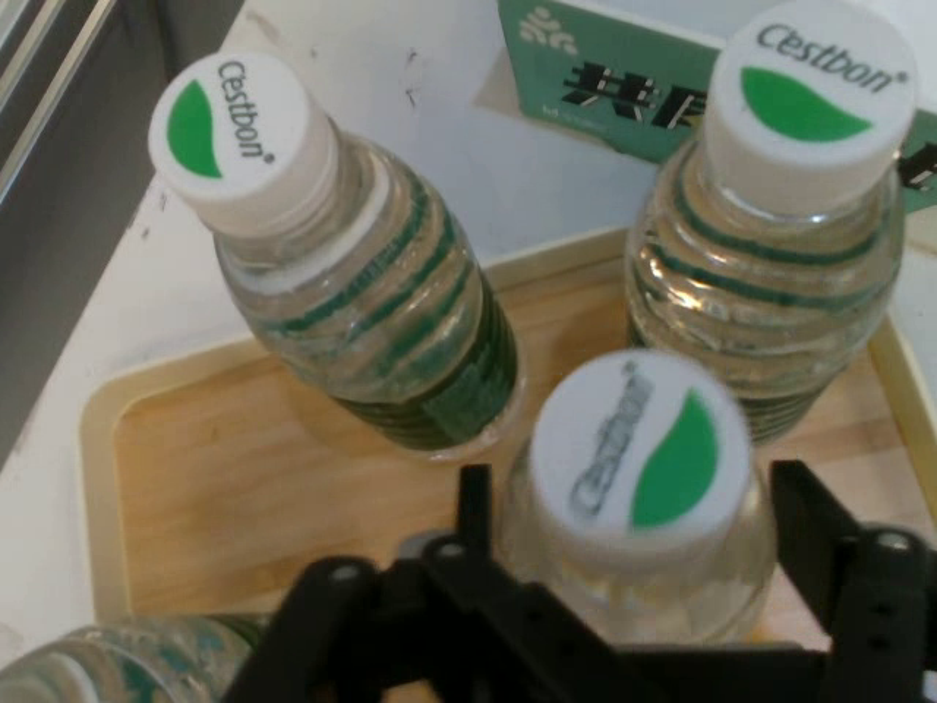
> To get the green leaf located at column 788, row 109 onto the bottle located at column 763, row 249, is the required image direction down or up?
Down.
> The direction from the bottle to the cap located at column 814, row 84 in the image: down or up?
Up.
